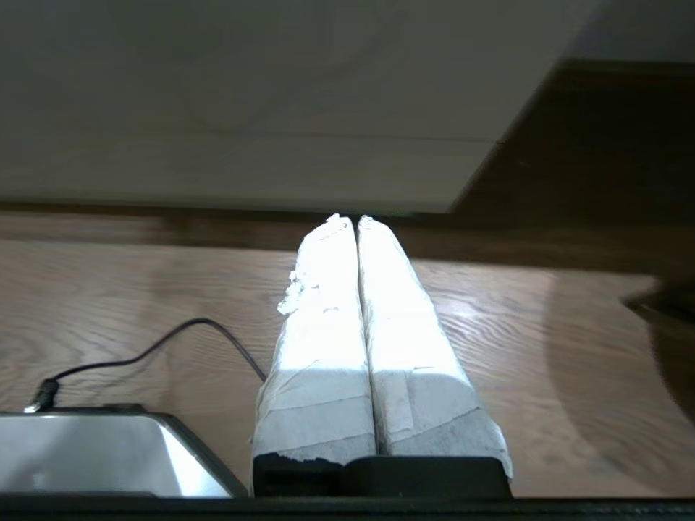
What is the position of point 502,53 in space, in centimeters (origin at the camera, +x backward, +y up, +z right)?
(-43.5, 19.1, 14.2)

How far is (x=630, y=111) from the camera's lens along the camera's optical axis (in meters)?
1.021

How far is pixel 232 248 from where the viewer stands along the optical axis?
893 mm

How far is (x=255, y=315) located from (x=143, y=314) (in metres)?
0.212

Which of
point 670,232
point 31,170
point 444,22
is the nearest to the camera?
point 444,22

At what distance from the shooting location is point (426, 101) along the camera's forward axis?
512mm

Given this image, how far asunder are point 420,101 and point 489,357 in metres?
0.525

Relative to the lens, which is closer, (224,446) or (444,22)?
(444,22)

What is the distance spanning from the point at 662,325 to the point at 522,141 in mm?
440

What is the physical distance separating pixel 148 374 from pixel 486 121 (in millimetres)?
698

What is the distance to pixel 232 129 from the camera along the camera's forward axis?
1.876 ft

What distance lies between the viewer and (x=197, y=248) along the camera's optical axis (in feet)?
2.917

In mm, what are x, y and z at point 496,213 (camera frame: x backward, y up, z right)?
(-938, 94, 291)

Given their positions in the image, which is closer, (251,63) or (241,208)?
(251,63)

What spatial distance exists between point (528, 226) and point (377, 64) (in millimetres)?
593

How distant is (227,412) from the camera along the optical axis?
31.84 inches

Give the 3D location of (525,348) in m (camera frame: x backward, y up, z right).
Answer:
(-0.869, -0.161, 0.323)

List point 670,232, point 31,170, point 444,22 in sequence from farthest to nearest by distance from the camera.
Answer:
1. point 670,232
2. point 31,170
3. point 444,22

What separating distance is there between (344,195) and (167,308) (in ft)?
1.313

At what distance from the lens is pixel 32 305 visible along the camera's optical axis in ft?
2.754

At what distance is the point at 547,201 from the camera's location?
951mm

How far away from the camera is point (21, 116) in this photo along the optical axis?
1.773 feet

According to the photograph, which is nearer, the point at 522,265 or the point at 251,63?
the point at 251,63
